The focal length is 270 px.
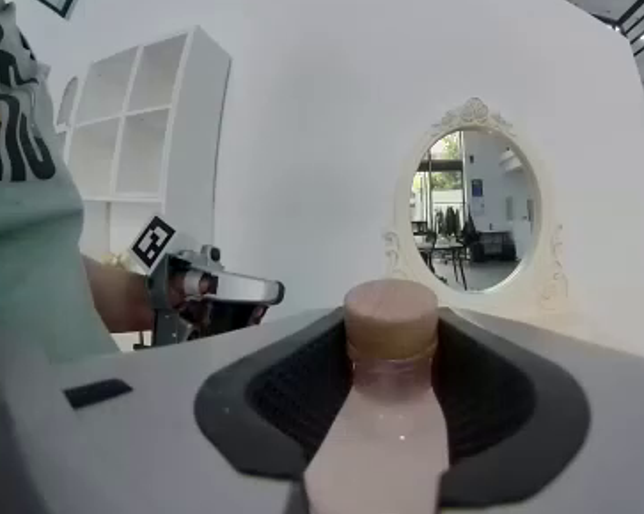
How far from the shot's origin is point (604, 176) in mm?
613

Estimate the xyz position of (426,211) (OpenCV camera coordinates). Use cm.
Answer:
(35.5, -14.6, 86.0)

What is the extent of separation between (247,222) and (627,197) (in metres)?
1.484

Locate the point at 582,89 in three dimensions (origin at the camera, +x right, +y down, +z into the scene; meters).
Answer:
(0.986, -0.594, 0.571)

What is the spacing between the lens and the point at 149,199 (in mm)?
885

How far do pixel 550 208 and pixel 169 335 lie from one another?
1.030 metres

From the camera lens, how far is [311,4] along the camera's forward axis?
827 mm

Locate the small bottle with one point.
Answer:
(375, 454)

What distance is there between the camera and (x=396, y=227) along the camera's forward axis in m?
0.847

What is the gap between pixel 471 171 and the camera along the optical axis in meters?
0.798

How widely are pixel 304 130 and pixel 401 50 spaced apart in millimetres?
480

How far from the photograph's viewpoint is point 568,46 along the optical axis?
1.800 feet

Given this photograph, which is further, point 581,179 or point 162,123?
point 162,123

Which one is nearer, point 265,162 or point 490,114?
point 490,114

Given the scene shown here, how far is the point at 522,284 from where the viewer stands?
2.489 feet

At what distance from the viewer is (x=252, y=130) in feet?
3.173

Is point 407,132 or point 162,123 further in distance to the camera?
point 162,123

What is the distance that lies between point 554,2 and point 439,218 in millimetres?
1149
